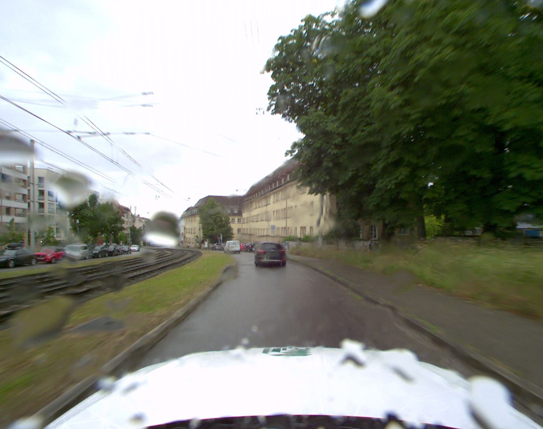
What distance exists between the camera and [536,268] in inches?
195

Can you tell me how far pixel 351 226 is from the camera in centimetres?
3387

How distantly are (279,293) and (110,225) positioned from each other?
52655 mm

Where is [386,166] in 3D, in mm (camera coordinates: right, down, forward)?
(5599, -2257, 14288)

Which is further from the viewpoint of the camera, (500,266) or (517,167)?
(517,167)

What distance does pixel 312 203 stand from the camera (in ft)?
157

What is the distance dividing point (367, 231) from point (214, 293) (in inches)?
1464

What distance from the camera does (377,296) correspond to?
6.84 meters

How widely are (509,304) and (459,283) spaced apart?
169 centimetres

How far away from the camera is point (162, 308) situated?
6.11 m

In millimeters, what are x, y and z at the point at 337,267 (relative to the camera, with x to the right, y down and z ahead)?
(3111, 2495, 13604)

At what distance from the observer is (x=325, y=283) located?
9.97 meters

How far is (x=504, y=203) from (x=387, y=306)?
308 inches

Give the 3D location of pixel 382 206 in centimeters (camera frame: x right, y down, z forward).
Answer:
(546, -35, 1426)

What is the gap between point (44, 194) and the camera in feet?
231

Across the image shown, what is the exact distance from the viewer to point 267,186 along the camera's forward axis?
263ft

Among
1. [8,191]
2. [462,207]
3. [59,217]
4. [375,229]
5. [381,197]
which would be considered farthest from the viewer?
[59,217]

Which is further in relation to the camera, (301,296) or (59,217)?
(59,217)

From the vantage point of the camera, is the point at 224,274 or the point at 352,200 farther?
the point at 352,200

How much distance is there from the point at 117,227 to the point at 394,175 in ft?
171

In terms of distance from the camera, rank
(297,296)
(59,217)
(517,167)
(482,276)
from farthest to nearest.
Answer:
(59,217) → (517,167) → (297,296) → (482,276)

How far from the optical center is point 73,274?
1670 cm

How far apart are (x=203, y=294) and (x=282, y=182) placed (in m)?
59.1
